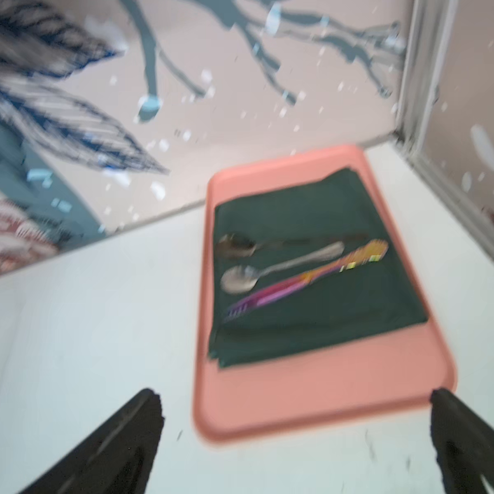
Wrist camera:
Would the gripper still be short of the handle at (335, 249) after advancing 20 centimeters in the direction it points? yep
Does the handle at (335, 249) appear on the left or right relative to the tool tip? right
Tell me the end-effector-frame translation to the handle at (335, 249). 6.1 centimeters to the right, 8.4 centimeters down, 27.1 centimeters forward
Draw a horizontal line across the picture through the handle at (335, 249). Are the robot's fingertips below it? yep
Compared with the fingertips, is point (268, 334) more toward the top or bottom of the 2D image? top
